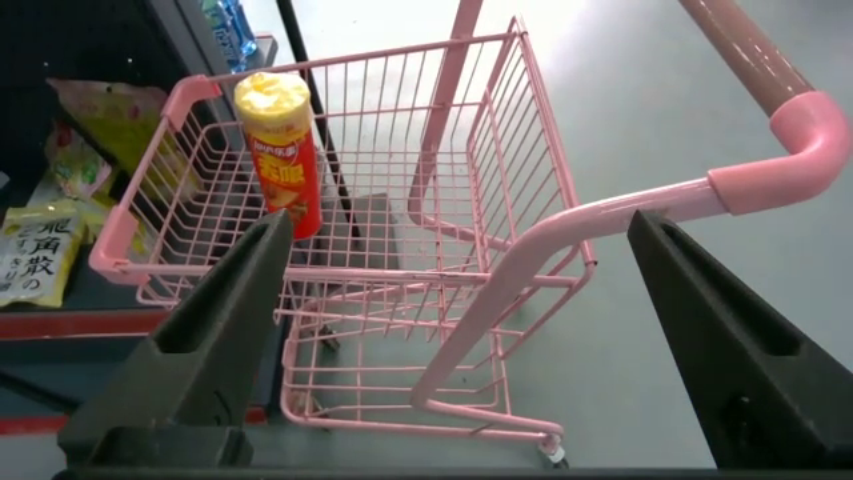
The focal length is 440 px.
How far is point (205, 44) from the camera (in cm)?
68.9
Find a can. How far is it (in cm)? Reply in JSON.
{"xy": [271, 94], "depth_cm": 41.3}
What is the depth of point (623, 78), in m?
1.790
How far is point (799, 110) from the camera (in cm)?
24.7
